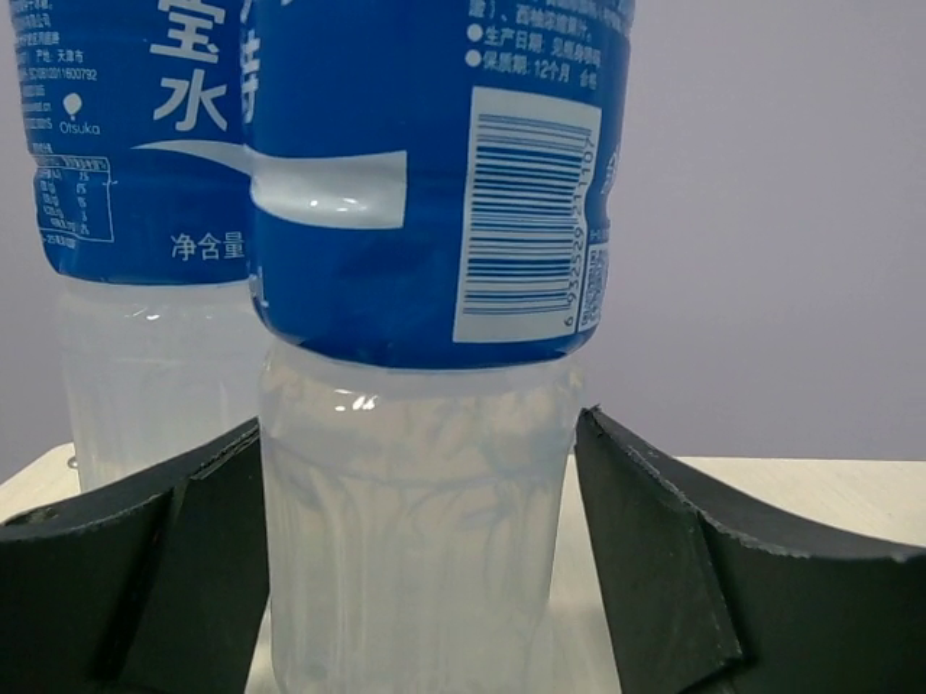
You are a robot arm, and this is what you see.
How far left or right should I steer the arm to line up with the bottle seen at (130, 86)?
Answer: left 6.0 cm
how far do I still have to push forward to be even with the bottle seen at (130, 86)
Answer: 2.8 cm
